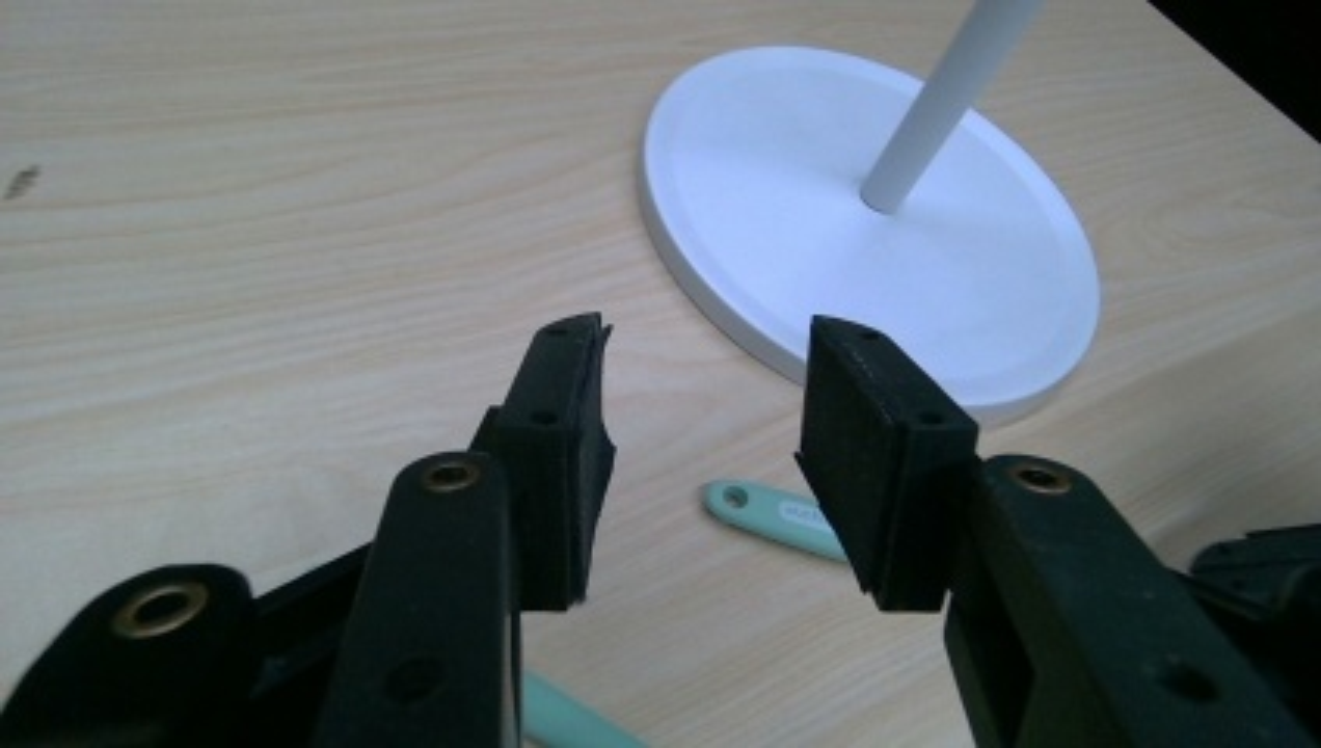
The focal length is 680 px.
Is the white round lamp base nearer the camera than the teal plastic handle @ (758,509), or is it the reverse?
That would be the teal plastic handle.
